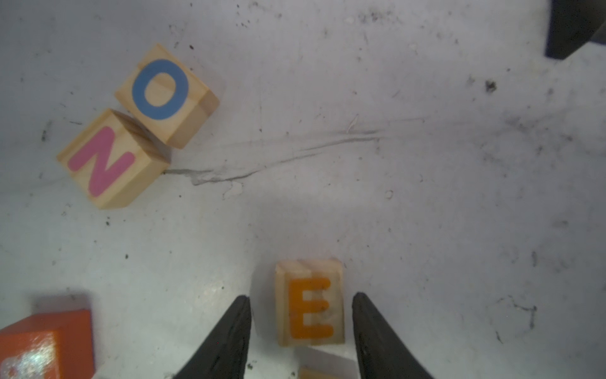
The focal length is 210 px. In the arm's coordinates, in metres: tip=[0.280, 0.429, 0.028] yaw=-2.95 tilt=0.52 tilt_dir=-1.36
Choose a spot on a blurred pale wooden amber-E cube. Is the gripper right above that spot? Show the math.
Blurred pale wooden amber-E cube: pixel (310, 303)
Going straight down, the gripper lands at: (300, 307)
Gap right in the image ≈ 0.004 m
Gap up in the image ≈ 0.003 m
Image right, in the arm's axes = (cos(yaw), sin(yaw)) = (cos(-2.95), sin(-2.95)) = (-0.982, -0.190)
Image up, in the arm's axes = (-sin(yaw), cos(yaw)) = (0.190, -0.982)
Move = gap right × image right + gap up × image up = 0.004 × (-0.982, -0.190) + 0.003 × (0.190, -0.982) = (-0.003, -0.004) m
Goal = tip + move = (0.280, 0.429) + (-0.003, -0.004) = (0.277, 0.425) m
Length of the move = √((-0.003)² + (-0.004)²) = 0.005 m
Lined up (within 0.02 m)? 0.005 < 0.02, so yes
